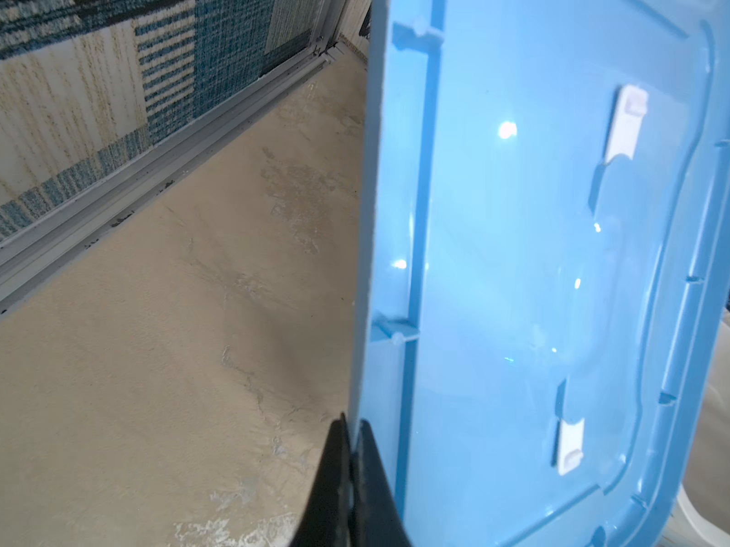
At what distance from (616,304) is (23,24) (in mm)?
385

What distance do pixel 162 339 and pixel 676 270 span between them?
357mm

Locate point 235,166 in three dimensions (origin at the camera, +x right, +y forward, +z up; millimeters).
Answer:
(-150, 345, 116)

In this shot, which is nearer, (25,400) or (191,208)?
(25,400)

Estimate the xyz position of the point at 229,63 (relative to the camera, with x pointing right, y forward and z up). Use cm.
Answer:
(-17.7, 38.3, 25.5)

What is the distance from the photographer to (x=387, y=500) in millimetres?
67

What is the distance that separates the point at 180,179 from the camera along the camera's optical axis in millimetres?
314

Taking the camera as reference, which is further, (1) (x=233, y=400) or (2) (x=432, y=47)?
(1) (x=233, y=400)

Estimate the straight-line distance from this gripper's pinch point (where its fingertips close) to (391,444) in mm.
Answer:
17

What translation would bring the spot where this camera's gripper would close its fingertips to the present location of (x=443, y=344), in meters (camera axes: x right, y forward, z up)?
(0.032, 0.015, 0.025)

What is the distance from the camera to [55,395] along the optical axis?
21.8cm

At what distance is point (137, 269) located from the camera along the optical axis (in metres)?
0.268

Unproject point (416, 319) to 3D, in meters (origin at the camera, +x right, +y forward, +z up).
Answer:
(0.016, 0.101, -0.014)

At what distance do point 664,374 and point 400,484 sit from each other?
0.588ft

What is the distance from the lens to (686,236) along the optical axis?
168 mm

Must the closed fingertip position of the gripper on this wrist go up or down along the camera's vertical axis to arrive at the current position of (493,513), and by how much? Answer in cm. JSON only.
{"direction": "down", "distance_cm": 5.3}

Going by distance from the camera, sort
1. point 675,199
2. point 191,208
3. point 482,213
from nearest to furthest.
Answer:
point 482,213, point 675,199, point 191,208

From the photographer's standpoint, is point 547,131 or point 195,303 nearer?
point 547,131

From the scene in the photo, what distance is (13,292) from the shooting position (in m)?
0.235

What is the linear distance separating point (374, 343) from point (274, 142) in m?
0.360

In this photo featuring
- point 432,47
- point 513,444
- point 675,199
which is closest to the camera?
point 432,47

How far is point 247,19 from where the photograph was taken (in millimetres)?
363

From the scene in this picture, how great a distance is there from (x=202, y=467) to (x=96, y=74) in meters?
0.317

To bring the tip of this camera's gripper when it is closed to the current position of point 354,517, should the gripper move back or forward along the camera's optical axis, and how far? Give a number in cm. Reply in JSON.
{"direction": "back", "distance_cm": 3.1}

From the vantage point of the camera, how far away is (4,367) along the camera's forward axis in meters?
0.211

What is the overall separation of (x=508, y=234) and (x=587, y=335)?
0.077 metres

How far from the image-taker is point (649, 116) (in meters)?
0.140
